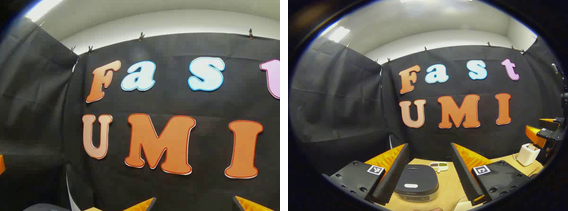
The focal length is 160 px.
The depth of the surface at (x=197, y=19) exceeds that of the surface at (x=171, y=171) by 28 cm.
The distance between the lens and the surface at (x=208, y=30) is 84 cm.
Between the surface at (x=183, y=56) and the surface at (x=242, y=85), the one closer to the camera is the surface at (x=242, y=85).
The surface at (x=194, y=37) has a depth from the camera of 83 cm.
The image puts the surface at (x=189, y=141) at a depth of 64 cm.
